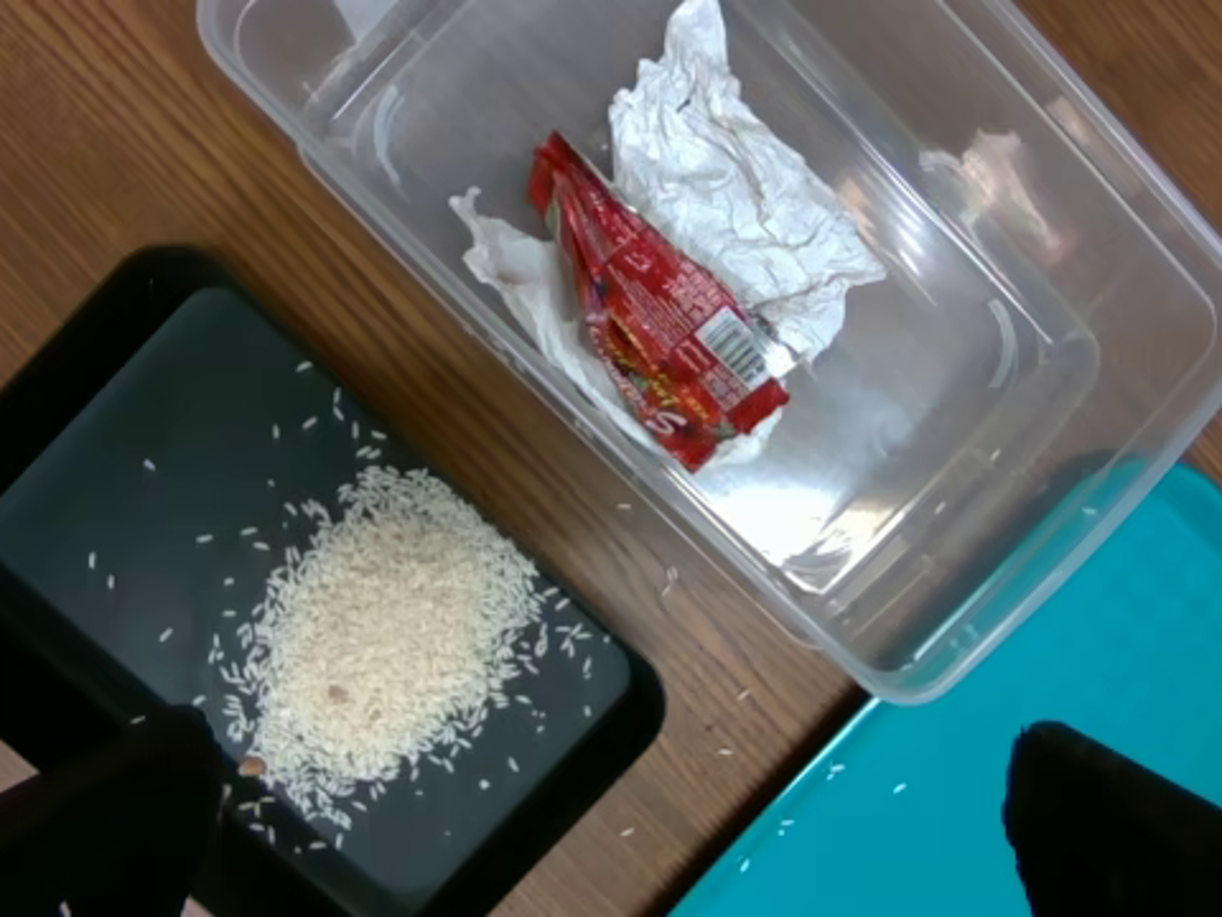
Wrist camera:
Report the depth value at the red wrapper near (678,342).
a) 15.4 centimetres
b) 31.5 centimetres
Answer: b
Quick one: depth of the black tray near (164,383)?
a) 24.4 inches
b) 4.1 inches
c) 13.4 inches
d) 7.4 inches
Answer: c
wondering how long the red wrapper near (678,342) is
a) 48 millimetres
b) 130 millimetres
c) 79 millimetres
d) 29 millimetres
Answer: b
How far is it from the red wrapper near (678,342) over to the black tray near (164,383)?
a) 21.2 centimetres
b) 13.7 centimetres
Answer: a
